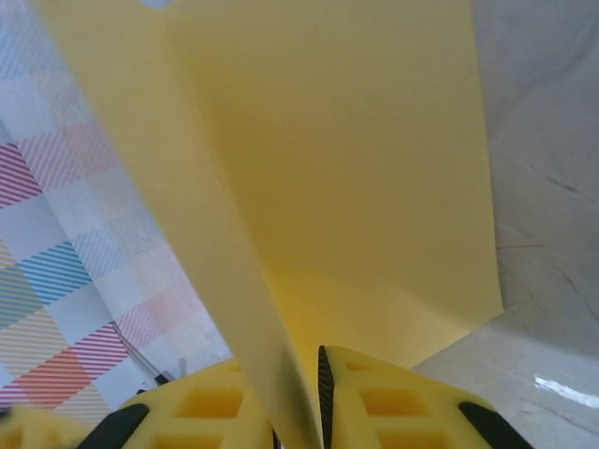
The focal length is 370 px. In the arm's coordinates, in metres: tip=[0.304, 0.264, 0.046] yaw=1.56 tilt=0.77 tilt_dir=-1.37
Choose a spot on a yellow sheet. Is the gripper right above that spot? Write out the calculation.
Yellow sheet: at (300, 144)
Where the gripper would land: (377, 292)
Gap right in the image ≈ -0.030 m
Gap up in the image ≈ 0.041 m
Image right, in the arm's axes = (cos(yaw), sin(yaw)) = (cos(1.56), sin(1.56)) = (0.011, 1.000)
Image up, in the arm's axes = (-sin(yaw), cos(yaw)) = (-1.000, 0.011)
Move = gap right · image right + gap up · image up = -0.030 · (0.011, 1.000) + 0.041 · (-1.000, 0.011) = (-0.041, -0.030) m
Goal = tip + move = (0.304, 0.264) + (-0.041, -0.030) = (0.263, 0.234) m
Distance to move = √((-0.041)² + (-0.030)²) = 0.051 m
Lined up (within 0.02 m)? 0.051 ≥ 0.02, so no
